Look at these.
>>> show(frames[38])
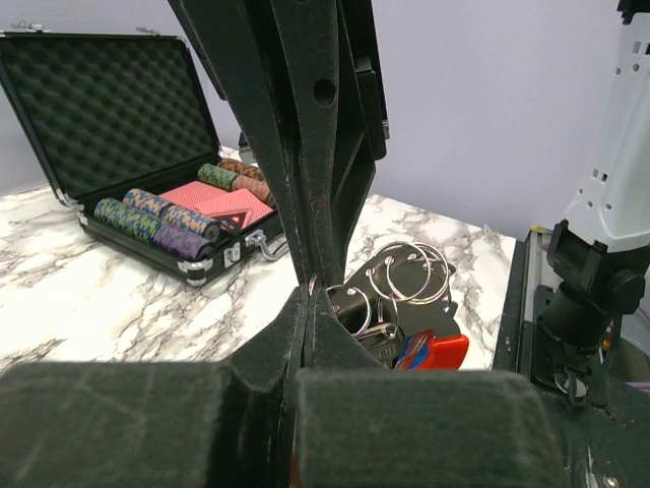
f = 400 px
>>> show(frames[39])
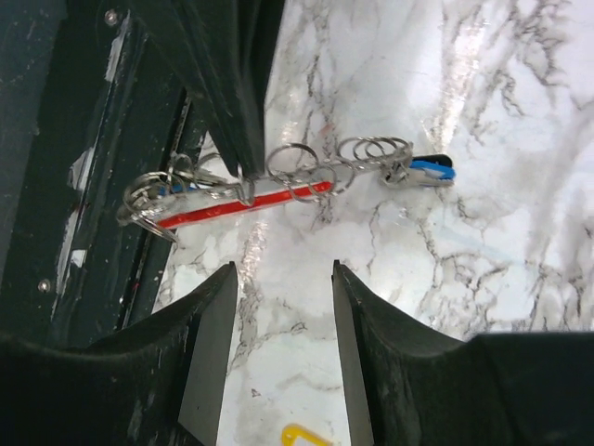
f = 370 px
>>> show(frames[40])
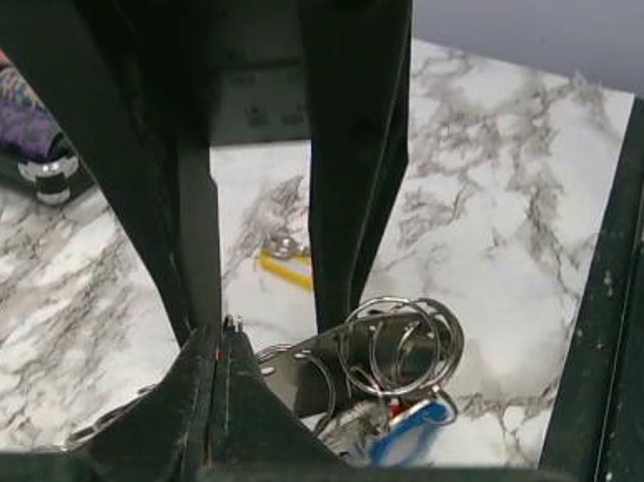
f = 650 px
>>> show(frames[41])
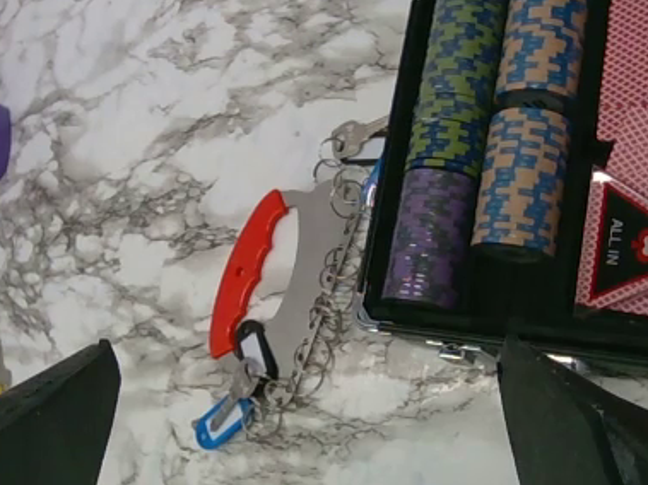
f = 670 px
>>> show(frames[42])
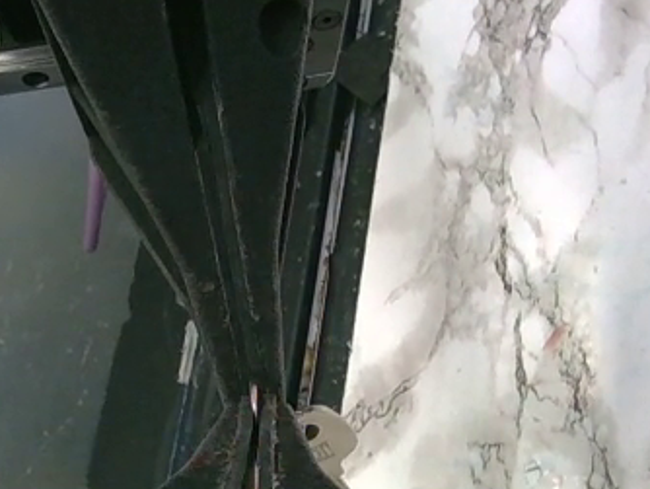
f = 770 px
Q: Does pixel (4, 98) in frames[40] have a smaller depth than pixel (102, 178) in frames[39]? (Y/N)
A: N
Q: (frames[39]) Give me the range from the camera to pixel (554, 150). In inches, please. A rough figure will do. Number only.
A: 10
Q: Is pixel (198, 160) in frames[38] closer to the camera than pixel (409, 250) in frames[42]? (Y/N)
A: N
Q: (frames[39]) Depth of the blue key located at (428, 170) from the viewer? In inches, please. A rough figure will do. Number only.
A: 10
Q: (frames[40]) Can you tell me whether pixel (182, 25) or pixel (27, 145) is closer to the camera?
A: pixel (182, 25)
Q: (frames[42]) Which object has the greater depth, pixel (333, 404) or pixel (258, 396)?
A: pixel (333, 404)
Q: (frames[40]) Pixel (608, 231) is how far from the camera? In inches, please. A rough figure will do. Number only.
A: 19
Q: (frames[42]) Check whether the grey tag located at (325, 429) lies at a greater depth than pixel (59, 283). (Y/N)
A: N
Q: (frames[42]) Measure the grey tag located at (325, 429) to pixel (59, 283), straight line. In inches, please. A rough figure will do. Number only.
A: 14
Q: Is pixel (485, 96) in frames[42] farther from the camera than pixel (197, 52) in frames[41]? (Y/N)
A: N
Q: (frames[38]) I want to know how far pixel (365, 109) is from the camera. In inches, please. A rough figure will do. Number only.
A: 7
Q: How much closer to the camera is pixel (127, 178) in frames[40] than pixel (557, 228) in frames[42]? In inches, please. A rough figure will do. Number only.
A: 6
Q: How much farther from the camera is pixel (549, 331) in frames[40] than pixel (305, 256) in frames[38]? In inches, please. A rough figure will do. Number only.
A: 9
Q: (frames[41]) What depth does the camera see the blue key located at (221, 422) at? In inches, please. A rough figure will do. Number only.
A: 16
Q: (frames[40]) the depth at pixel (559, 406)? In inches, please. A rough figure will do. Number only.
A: 14
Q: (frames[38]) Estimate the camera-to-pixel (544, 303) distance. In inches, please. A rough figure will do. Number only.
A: 21
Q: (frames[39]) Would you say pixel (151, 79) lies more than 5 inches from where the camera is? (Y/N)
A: Y
